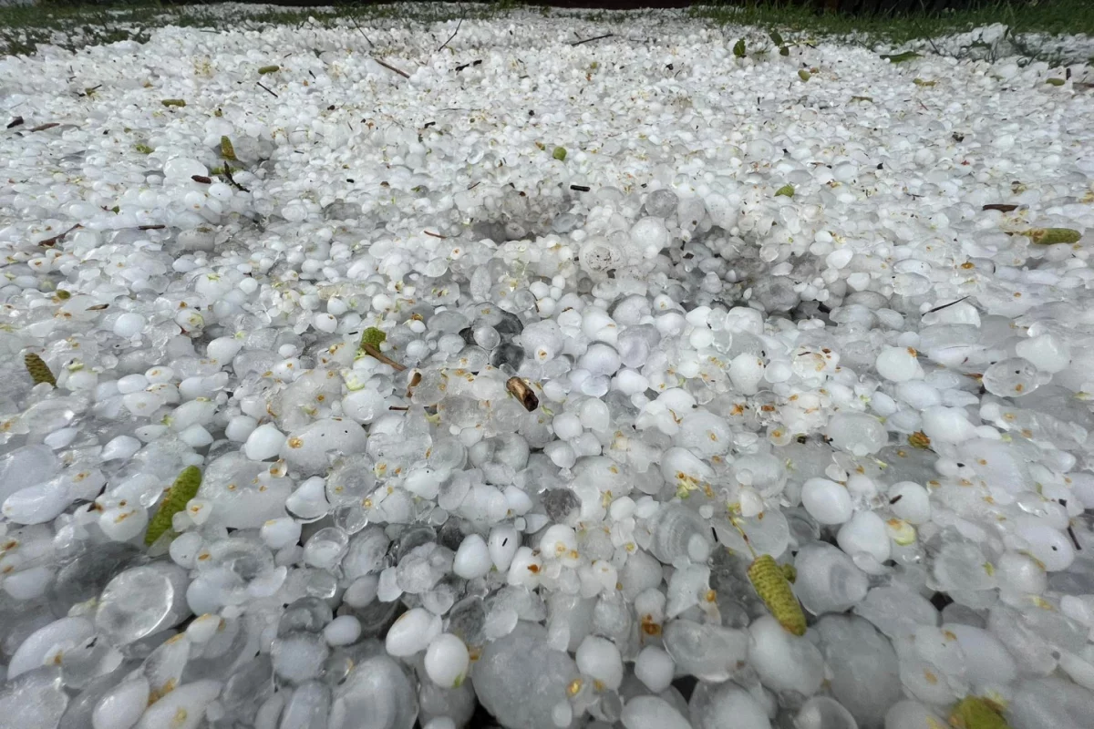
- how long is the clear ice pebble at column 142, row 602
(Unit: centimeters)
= 2
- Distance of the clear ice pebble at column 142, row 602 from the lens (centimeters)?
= 11
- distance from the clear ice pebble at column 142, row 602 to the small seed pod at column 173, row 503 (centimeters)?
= 2
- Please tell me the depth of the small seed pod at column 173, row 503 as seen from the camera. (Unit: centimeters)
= 12
